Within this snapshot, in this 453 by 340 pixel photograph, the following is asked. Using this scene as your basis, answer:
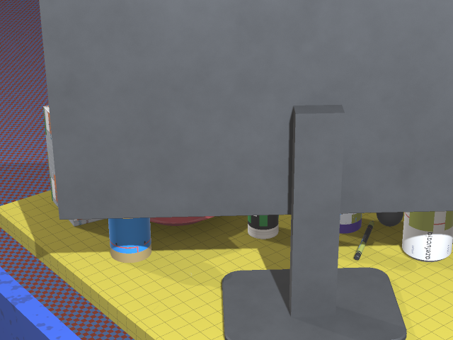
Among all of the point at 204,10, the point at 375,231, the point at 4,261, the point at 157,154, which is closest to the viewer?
the point at 204,10

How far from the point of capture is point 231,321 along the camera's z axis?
3.944 ft

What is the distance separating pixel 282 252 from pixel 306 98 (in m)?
0.324

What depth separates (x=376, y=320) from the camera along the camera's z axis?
1202mm

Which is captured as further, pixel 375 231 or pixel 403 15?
pixel 375 231

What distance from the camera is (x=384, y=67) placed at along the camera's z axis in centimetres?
110.1

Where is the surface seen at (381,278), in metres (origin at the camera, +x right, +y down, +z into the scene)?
(0.204, 0.142, 1.290)

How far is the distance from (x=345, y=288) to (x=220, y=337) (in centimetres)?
18.5

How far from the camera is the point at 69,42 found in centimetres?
107.8

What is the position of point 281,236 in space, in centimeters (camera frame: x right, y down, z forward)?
(7.9, 9.6, 141.2)

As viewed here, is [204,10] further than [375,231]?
No

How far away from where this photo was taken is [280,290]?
1265mm

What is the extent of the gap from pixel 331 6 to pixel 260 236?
0.437 metres

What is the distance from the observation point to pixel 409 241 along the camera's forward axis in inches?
52.85

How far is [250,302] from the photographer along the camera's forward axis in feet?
4.068

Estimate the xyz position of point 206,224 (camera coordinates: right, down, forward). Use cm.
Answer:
(-3.0, 8.1, 144.6)

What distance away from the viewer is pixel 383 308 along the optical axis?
1.226 meters

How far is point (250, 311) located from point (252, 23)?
367 millimetres

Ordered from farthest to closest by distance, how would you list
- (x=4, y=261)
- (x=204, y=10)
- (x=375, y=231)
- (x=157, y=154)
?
(x=4, y=261), (x=375, y=231), (x=157, y=154), (x=204, y=10)

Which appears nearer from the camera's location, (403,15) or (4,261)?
(403,15)

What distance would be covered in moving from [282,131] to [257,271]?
0.829ft

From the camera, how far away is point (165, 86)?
1103 mm

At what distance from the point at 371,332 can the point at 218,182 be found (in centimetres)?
25.9
